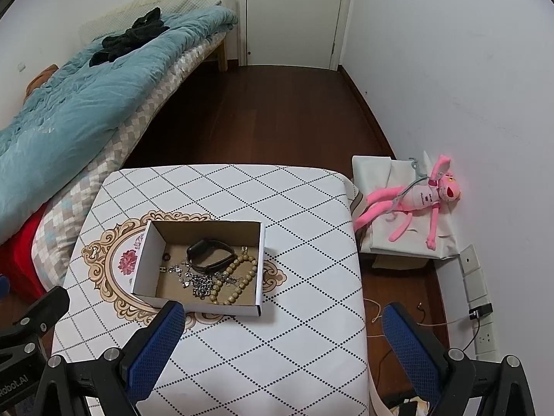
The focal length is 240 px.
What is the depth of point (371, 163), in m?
0.844
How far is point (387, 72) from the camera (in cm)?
100.4
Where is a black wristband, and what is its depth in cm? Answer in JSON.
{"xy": [202, 245], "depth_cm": 35.2}
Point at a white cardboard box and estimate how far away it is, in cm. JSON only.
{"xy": [155, 287], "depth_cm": 33.1}
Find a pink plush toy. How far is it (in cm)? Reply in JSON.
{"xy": [441, 188], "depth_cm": 63.0}
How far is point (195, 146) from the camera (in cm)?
115.4
